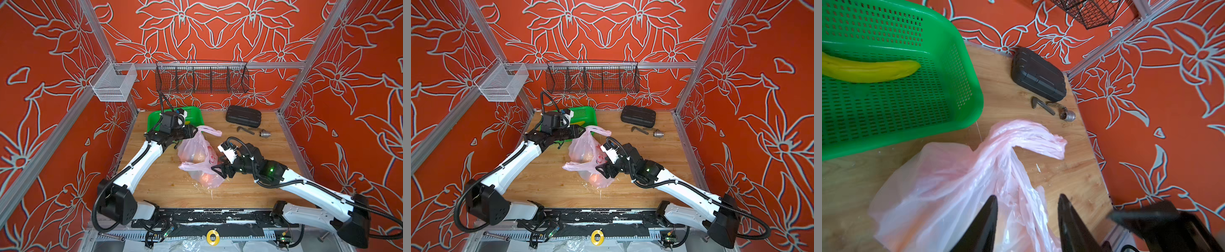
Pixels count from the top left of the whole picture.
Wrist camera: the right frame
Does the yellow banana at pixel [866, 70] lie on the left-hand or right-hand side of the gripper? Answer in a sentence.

That's left.

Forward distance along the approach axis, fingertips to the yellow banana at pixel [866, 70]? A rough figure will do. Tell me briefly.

8 in.

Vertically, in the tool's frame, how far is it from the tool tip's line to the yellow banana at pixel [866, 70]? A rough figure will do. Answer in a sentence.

Offset is 2 in up.

